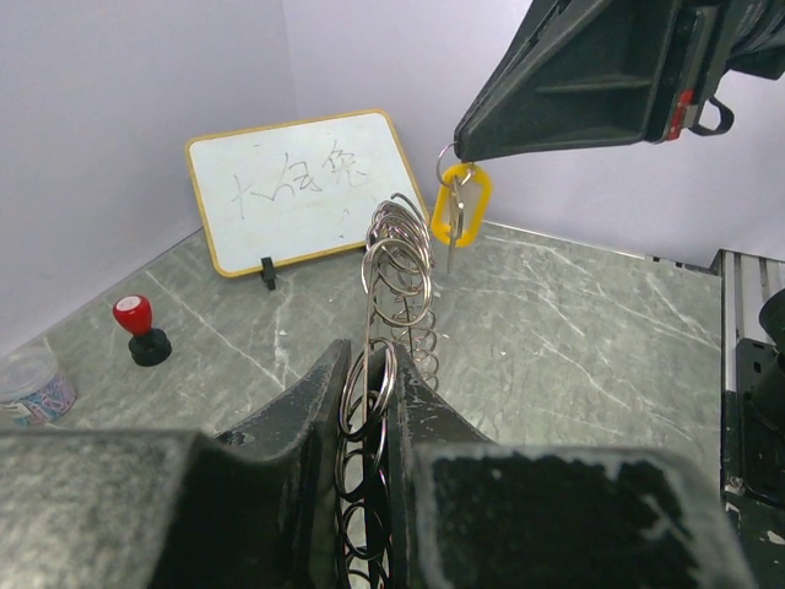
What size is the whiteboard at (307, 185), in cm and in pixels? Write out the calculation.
Physical span ≈ 29.8 cm
Edges: (200, 211), (407, 162)
Span in pixels = sqrt((407 - 200)^2 + (211 - 162)^2) = 213 px
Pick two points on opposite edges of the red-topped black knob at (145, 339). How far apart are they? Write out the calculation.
Physical span ≈ 8.0 cm
Edges: (124, 297), (157, 363)
Span in pixels = sqrt((157 - 124)^2 + (363 - 297)^2) = 74 px
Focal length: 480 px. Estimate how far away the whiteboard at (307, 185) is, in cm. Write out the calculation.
Depth = focal length * physical span / span in pixels = 480 * 29.8 / 213 = 67.2 cm
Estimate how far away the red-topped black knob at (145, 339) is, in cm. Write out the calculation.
Depth = focal length * physical span / span in pixels = 480 * 8.0 / 74 = 51.9 cm
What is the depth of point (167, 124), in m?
0.661
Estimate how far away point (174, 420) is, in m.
0.467
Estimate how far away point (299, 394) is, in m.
0.096
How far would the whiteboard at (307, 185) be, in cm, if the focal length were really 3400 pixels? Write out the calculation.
Depth = focal length * physical span / span in pixels = 3400 * 29.8 / 213 = 475.7 cm
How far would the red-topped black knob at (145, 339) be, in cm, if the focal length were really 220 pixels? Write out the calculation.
Depth = focal length * physical span / span in pixels = 220 * 8.0 / 74 = 23.8 cm
